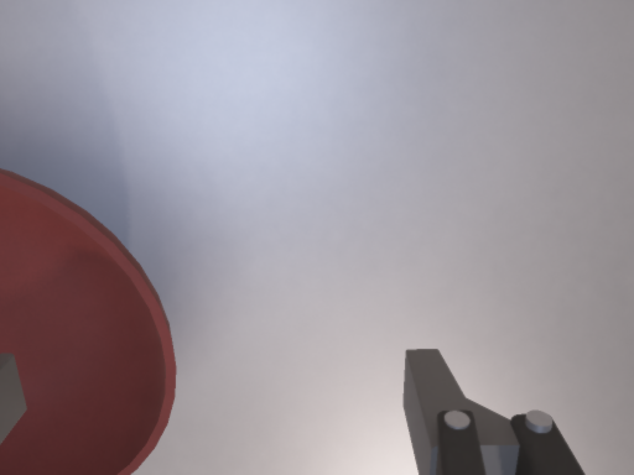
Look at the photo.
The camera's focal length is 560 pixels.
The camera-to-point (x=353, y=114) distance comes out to 17.0 cm.
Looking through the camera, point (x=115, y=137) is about 17.0 cm away.
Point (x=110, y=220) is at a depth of 18.1 cm.
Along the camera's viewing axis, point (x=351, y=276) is 19.2 cm out.
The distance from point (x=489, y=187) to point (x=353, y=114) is 5.1 cm.
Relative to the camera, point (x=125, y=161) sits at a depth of 17.3 cm.
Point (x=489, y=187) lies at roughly 18.1 cm from the camera.
